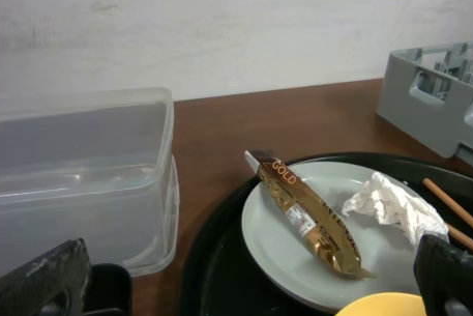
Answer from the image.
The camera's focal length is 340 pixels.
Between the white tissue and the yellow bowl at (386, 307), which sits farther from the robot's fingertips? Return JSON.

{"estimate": "white tissue"}

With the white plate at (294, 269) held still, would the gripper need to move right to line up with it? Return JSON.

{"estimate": true}

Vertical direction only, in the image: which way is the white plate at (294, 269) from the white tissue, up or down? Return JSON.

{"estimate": "down"}

